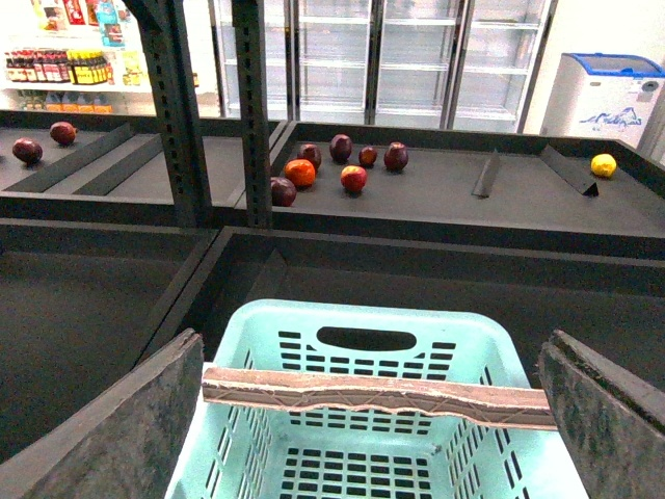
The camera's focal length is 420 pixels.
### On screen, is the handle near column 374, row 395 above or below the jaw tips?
below

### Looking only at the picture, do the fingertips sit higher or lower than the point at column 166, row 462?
higher

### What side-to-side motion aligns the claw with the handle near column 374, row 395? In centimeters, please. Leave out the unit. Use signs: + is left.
-1.2

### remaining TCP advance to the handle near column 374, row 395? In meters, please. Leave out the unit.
0.072

